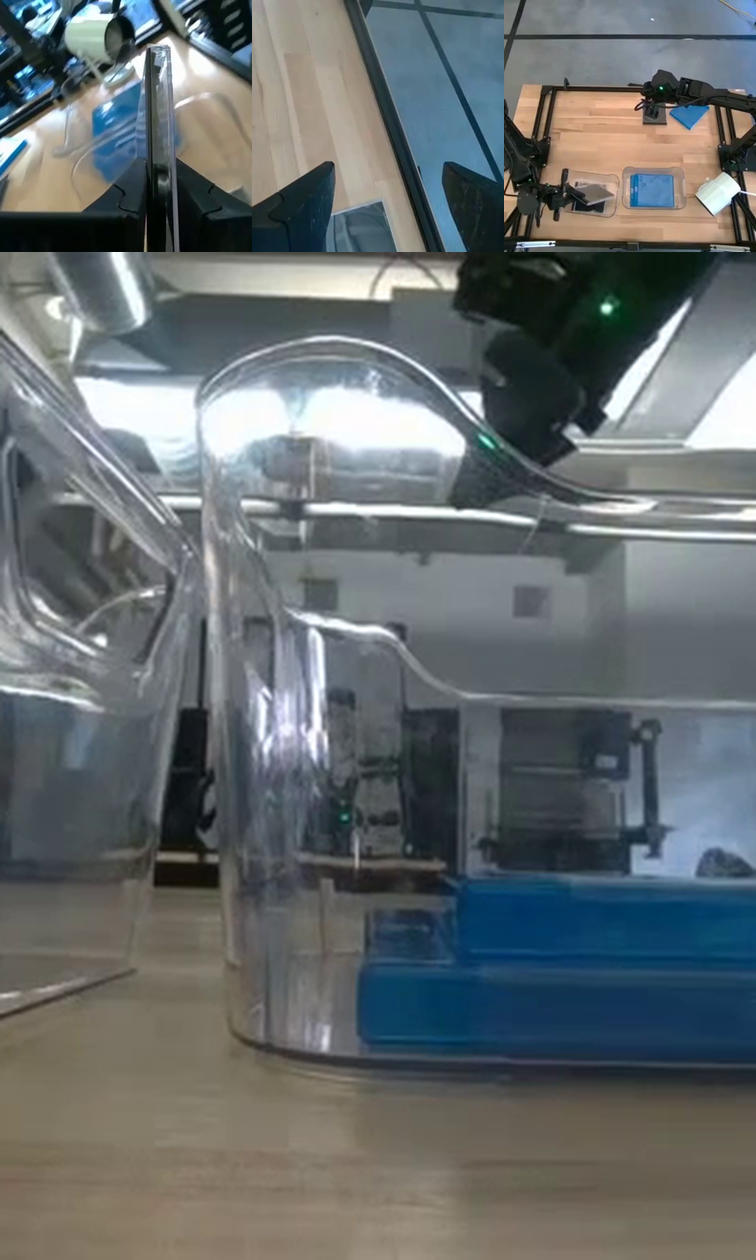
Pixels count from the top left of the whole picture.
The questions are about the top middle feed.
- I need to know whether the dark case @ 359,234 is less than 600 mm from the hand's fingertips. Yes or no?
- yes
